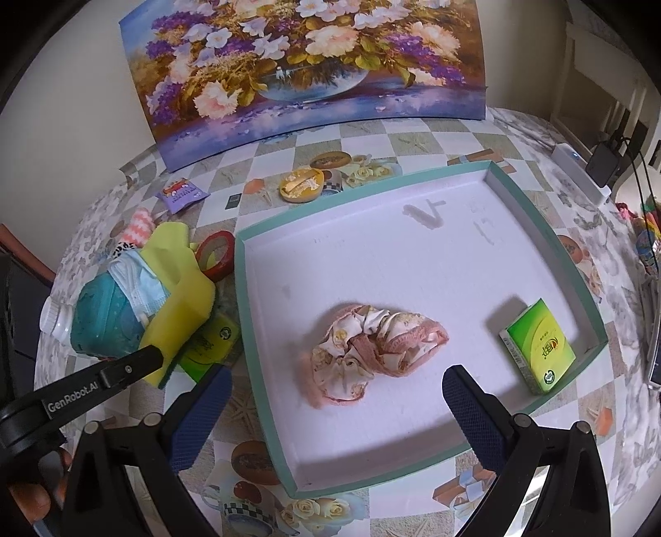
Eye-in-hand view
Input: How far is the spot at pixel (x=463, y=262) from where the picture was taken?
[A] 53 centimetres
[B] 33 centimetres
[C] 13 centimetres
[D] 20 centimetres
Output: [D] 20 centimetres
Input: Camera distance of the spot at pixel (x=470, y=287)?
[A] 10 centimetres
[B] 36 centimetres
[C] 19 centimetres
Output: [C] 19 centimetres
Input: What's the distance to the spot at pixel (x=521, y=285) from the camera position?
[A] 13 centimetres
[B] 19 centimetres
Output: [B] 19 centimetres
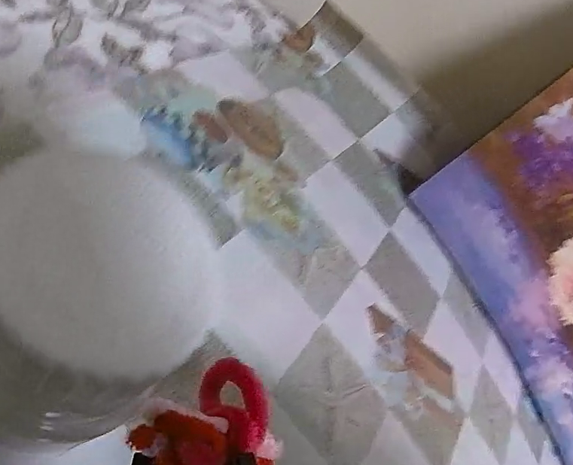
Input: How far is the spot at pixel (x=547, y=249) from where the picture was taken?
[A] 18 centimetres
[B] 36 centimetres
Output: [B] 36 centimetres
Input: Camera distance of the spot at pixel (x=375, y=176)?
[A] 38 centimetres
[B] 25 centimetres
Output: [A] 38 centimetres
Input: What's the distance to the spot at pixel (x=121, y=182) from the camera position?
[A] 14 centimetres
[B] 9 centimetres
Output: [B] 9 centimetres
